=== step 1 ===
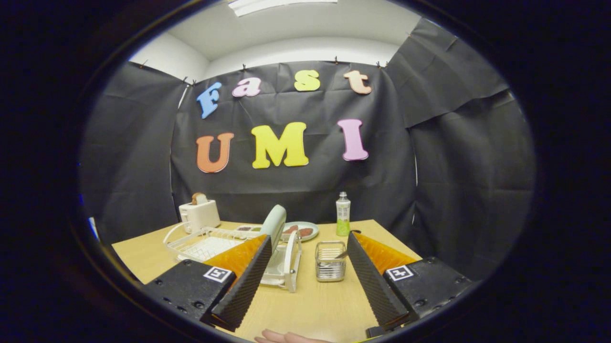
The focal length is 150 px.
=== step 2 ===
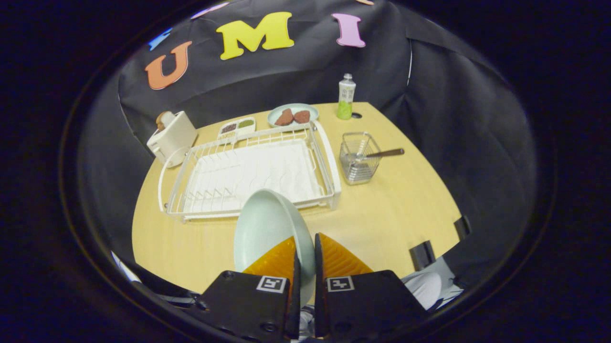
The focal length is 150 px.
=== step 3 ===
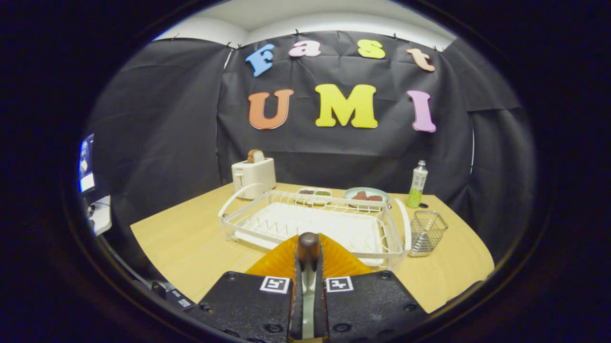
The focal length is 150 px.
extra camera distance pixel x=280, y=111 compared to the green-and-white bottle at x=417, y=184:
34.0 cm.
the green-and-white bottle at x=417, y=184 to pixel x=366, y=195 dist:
24.7 cm.
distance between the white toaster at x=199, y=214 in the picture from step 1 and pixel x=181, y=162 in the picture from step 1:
62.3 cm.
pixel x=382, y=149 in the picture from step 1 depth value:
90.1 cm.
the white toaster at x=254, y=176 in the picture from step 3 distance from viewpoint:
56.5 cm.
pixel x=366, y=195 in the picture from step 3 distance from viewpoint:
67.3 cm.
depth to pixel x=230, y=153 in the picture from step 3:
95.1 cm.
